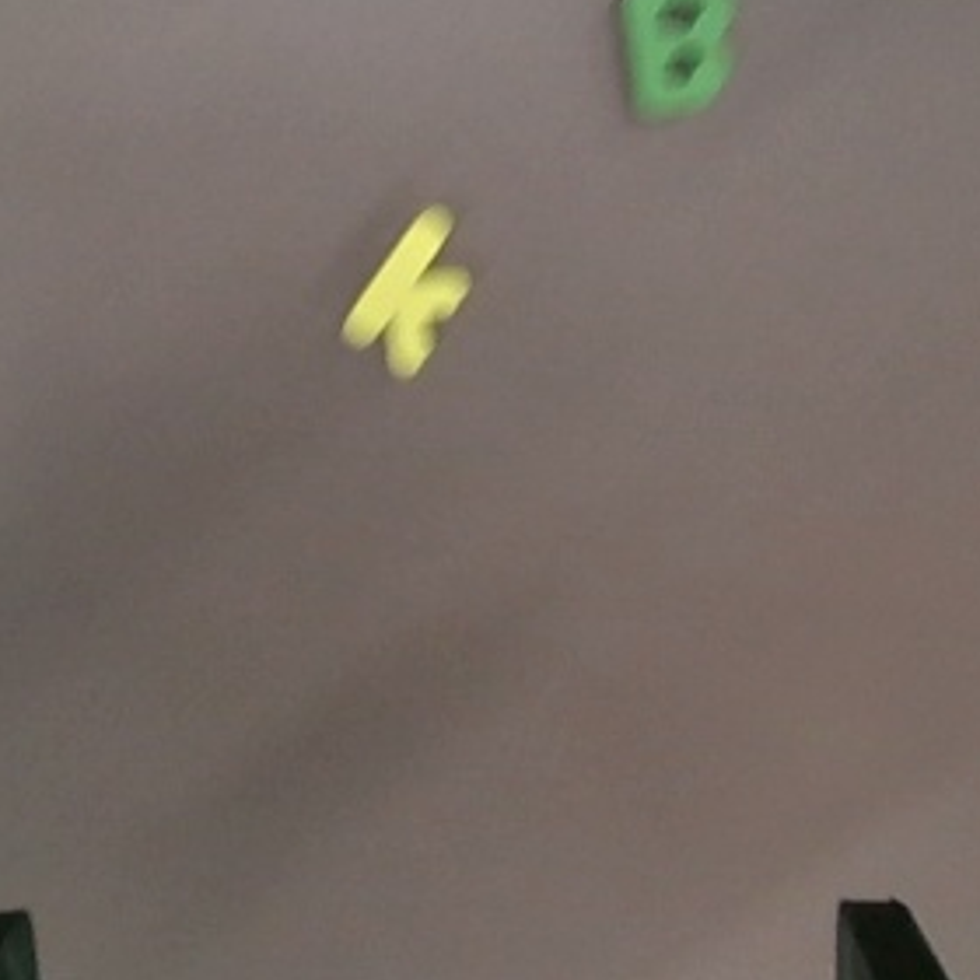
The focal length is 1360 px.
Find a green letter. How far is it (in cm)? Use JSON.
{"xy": [677, 8], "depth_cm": 32.3}
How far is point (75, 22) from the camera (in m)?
0.302
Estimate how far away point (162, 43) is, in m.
0.307
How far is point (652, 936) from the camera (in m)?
0.410
